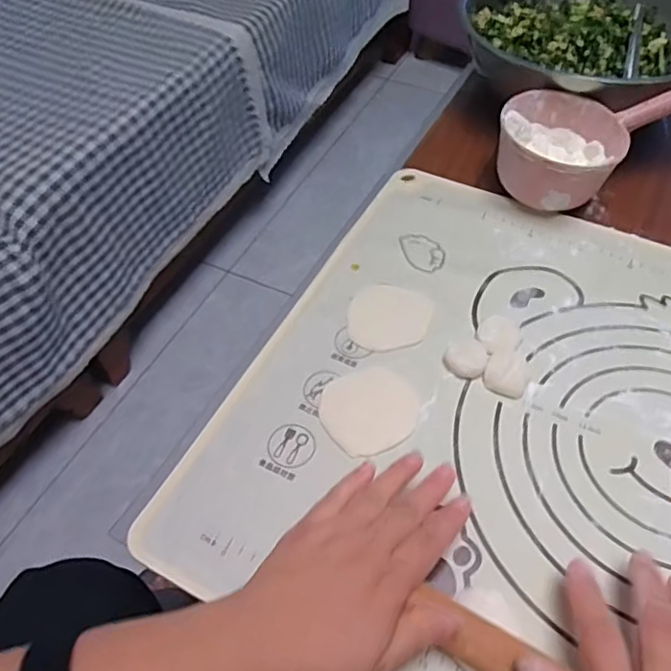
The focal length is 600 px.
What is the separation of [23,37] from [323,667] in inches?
42.58

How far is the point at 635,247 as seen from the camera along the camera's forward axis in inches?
21.76

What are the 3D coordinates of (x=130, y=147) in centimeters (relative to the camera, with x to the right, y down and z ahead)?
(-29.4, -27.1, 86.2)

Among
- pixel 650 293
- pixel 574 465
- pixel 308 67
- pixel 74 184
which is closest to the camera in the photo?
pixel 574 465

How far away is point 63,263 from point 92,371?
263 millimetres

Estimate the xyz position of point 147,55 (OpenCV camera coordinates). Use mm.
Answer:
(-302, -452, 960)

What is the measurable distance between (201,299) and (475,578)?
2.987 feet

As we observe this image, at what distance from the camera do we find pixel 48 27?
40.00 inches

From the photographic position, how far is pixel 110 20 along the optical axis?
1.030 m

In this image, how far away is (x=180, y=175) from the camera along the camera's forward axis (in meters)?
0.979

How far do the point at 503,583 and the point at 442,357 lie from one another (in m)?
0.176

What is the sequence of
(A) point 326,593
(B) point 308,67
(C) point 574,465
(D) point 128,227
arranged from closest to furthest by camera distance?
(A) point 326,593 < (C) point 574,465 < (D) point 128,227 < (B) point 308,67

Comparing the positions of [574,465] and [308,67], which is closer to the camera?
[574,465]

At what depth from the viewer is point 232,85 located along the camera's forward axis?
3.316 feet

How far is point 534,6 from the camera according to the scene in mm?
745

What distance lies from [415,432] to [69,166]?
0.607 meters

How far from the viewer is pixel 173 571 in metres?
0.398

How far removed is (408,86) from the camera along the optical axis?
1665 mm

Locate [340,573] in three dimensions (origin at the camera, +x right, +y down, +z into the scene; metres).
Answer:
(0.003, 0.129, 0.328)

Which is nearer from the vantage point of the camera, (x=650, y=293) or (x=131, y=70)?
(x=650, y=293)

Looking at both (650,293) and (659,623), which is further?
(650,293)

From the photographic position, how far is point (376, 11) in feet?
4.679

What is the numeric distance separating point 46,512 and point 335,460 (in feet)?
2.324
